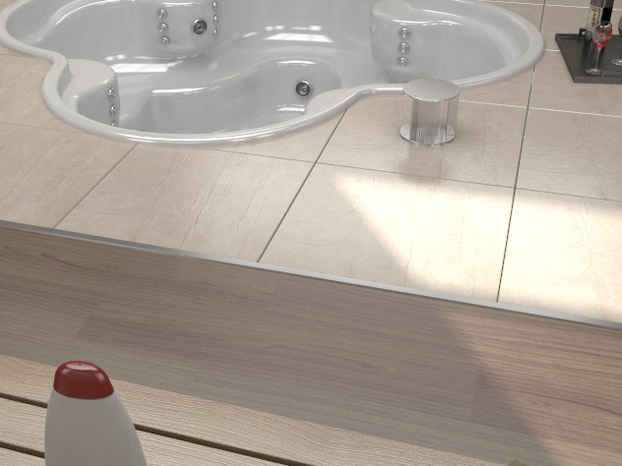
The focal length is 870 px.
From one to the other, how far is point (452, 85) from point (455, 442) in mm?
1204

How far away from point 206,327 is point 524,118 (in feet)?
4.14

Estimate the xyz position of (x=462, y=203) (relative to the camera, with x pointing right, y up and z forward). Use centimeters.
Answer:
(36, 7, 210)

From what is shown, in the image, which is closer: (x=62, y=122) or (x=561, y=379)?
(x=561, y=379)

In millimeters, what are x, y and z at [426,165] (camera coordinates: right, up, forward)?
(294, 173, 2265)

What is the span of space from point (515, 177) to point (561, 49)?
93 cm

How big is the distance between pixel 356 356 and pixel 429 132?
3.05 ft

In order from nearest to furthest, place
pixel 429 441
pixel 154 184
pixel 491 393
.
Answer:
pixel 429 441, pixel 491 393, pixel 154 184

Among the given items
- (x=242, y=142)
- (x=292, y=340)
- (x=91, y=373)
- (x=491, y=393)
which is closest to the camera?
(x=91, y=373)

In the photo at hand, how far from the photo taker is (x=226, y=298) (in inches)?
69.4

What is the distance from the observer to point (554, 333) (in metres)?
1.69

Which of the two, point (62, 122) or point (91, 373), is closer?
point (91, 373)

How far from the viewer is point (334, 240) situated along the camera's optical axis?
77.0 inches

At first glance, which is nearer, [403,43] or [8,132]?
[8,132]

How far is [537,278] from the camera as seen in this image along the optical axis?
72.5 inches

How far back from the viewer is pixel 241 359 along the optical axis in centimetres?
160

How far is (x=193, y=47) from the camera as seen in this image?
3748mm

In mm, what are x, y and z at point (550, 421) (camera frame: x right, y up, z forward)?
(395, -312, 1489)

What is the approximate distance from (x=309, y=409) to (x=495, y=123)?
1.27 meters

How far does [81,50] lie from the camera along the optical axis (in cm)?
369

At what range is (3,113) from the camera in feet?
8.31

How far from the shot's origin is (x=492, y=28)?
10.9 ft

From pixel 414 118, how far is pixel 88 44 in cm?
190
